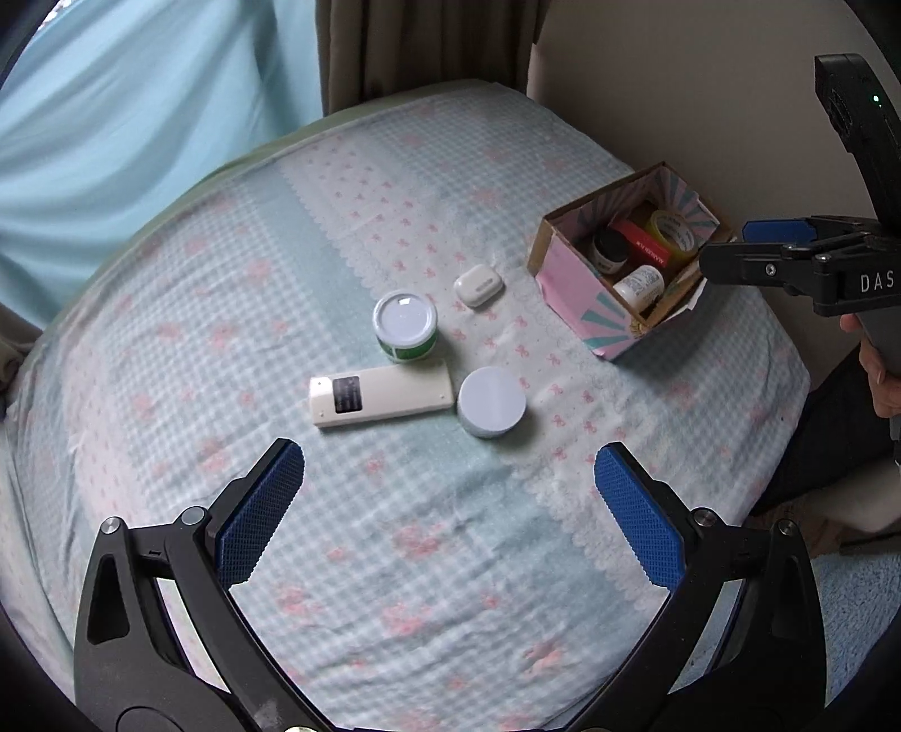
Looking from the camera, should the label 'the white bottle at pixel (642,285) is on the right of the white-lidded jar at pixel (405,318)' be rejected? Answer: no
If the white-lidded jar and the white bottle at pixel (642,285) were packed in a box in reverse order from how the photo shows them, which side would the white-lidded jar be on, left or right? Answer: right
